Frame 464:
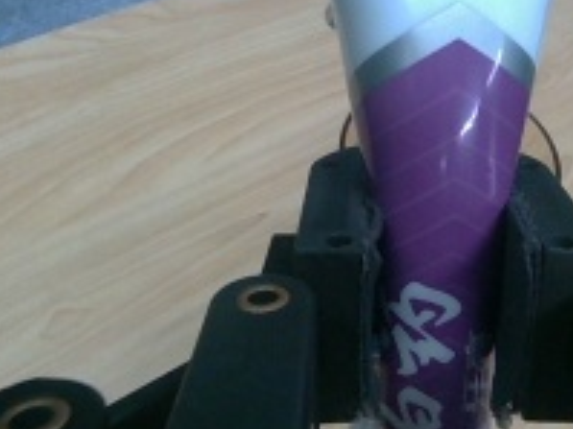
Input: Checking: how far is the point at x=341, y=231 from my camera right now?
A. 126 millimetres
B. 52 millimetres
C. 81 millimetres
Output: C
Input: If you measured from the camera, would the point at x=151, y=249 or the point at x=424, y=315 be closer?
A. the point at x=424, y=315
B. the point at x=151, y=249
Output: A
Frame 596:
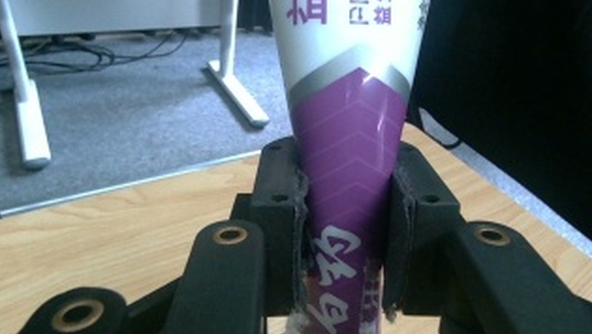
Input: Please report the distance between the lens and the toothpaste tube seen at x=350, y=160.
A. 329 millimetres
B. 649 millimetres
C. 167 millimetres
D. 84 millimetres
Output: D
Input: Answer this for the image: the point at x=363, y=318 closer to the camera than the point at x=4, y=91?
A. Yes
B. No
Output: A
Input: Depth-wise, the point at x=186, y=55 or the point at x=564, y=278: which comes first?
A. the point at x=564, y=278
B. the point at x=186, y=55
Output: A
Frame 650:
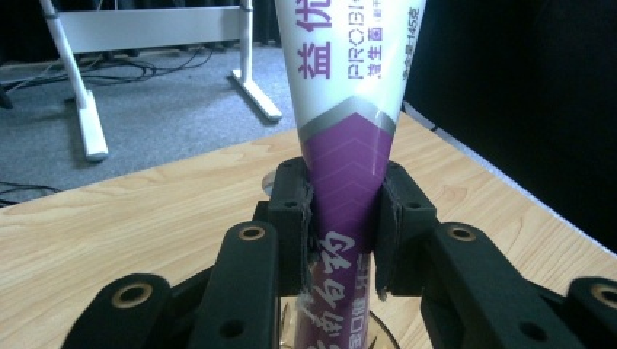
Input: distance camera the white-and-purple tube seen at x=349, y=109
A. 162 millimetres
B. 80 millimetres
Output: B
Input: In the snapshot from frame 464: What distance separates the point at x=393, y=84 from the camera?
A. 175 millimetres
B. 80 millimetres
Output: B
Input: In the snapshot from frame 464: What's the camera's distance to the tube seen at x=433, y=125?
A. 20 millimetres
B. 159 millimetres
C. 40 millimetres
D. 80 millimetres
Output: D
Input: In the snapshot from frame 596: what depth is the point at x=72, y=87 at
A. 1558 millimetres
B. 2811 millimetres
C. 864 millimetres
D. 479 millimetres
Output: A
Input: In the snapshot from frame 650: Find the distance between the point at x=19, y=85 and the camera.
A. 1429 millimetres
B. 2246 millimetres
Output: A
